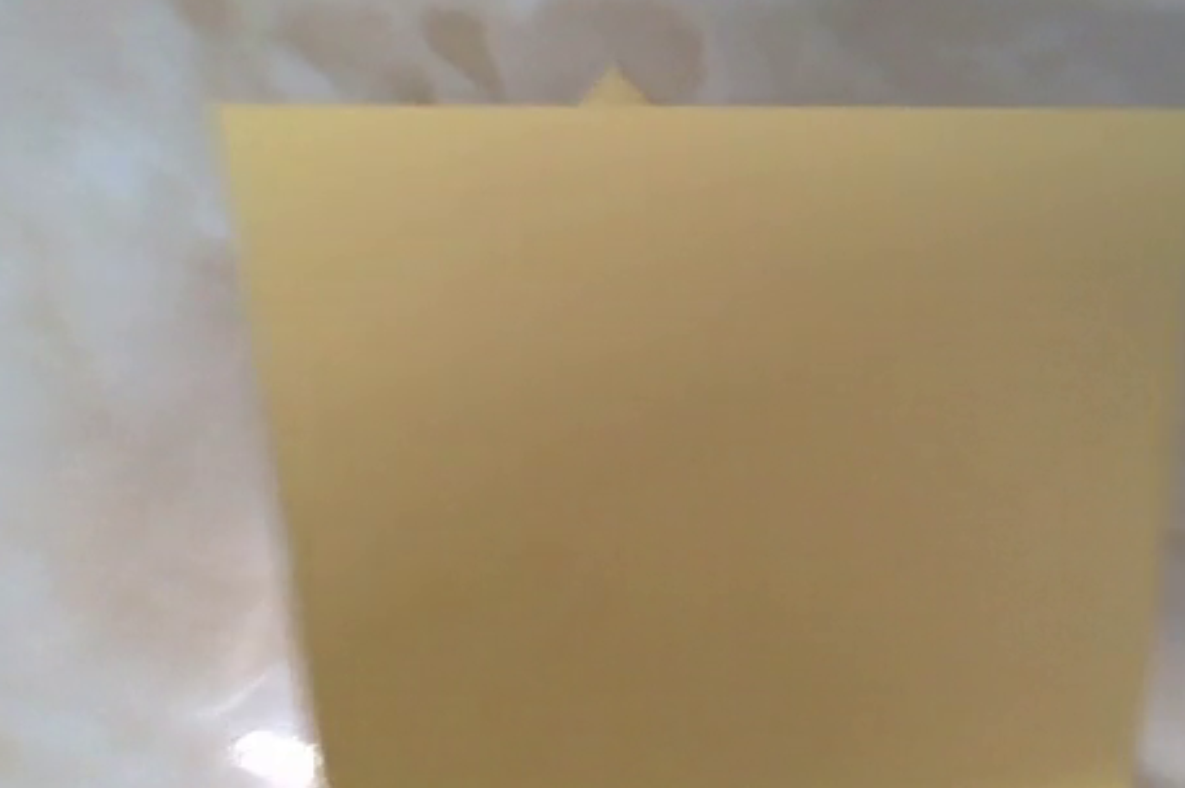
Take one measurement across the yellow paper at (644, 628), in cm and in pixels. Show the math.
Physical size ≈ 12.4 cm
Edges: (302, 628), (1147, 628)
Size in the image = 1147 − 302 = 845 px
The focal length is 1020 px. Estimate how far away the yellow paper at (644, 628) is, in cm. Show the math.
Depth = focal length × physical size ÷ size in the image = 1020 × 12.4 ÷ 845 = 15.0 cm
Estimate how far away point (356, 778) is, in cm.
15.7
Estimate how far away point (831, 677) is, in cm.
14.9
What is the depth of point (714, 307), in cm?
14.2
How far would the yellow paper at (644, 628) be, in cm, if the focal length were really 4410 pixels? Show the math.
Depth = focal length × physical size ÷ size in the image = 4410 × 12.4 ÷ 845 = 64.7 cm
